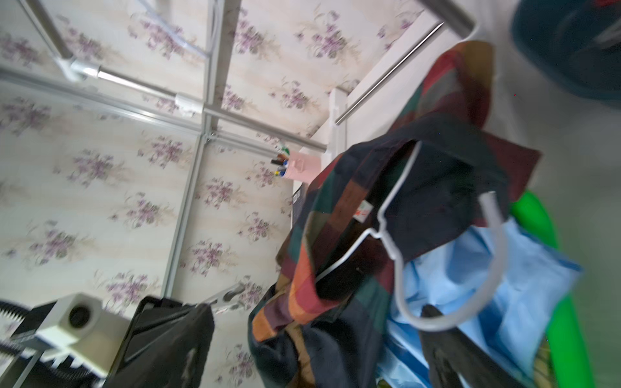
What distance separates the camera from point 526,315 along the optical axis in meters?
0.15

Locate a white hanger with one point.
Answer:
[397, 258]

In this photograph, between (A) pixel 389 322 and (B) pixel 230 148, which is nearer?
(A) pixel 389 322

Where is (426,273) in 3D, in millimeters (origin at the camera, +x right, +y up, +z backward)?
(105, -69, -201)

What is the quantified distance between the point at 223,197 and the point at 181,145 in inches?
9.39

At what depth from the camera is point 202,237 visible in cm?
79.2

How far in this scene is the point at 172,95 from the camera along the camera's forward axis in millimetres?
432

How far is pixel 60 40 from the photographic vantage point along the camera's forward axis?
0.34 meters

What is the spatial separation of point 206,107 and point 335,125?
327mm

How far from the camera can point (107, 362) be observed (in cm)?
22.2

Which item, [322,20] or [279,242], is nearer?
[322,20]

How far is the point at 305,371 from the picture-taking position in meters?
0.26

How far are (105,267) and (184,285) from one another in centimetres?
22.2

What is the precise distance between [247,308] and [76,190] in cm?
64.3

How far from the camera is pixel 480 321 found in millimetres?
192

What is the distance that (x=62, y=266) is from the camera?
610mm

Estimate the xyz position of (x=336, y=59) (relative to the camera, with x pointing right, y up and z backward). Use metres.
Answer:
(0.065, 0.335, -0.590)

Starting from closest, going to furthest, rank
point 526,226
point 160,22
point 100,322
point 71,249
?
point 526,226, point 100,322, point 160,22, point 71,249
